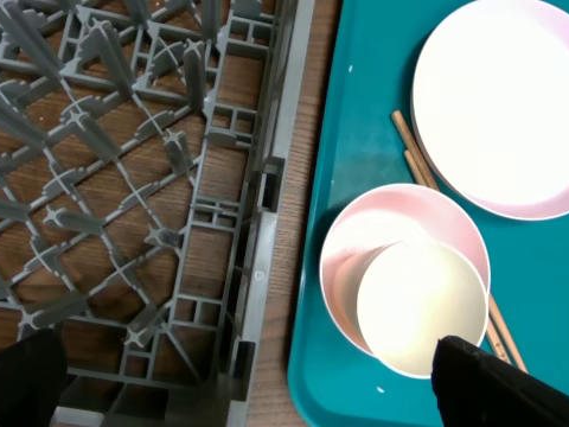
Between the point at (496, 97) and the point at (157, 327), the nearer to the camera turns out to be the point at (157, 327).
distance from the point at (496, 97) to the point at (44, 74) is roughly 36 cm
The distance between the lens and the point at (509, 218) is 34 cm.
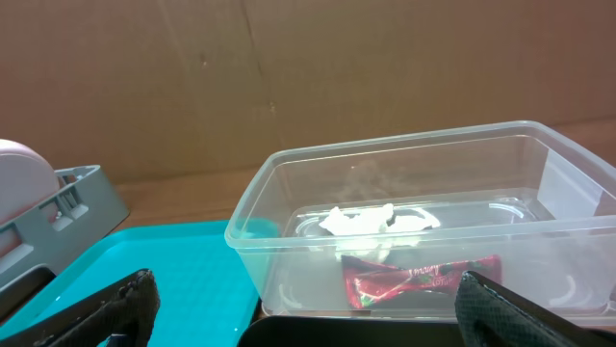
Between the point at (509, 230) and the point at (50, 28), the nearer to the camera turns out to be the point at (509, 230).
distance from the point at (124, 141) to the point at (509, 230) is roughly 72 cm
The distance between the lens and the point at (486, 195) is 39 cm.
